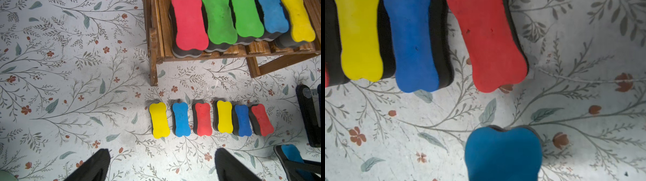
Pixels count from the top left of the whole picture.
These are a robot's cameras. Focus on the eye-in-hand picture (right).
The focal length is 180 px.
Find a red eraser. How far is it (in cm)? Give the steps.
Position in the image: (487, 27)
Edge pixels: (463, 37), (512, 21)
Apparent span = √((512 − 463)² + (37 − 21)²) = 52 px
Real span ≈ 3.3 cm
Depth = focal length × real span / apparent span = 180 × 3.3 / 52 = 11.4 cm
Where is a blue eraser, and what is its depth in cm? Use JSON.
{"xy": [503, 156], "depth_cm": 8.4}
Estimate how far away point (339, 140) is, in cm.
18.2
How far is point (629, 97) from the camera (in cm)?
12.4
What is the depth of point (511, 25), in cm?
12.0
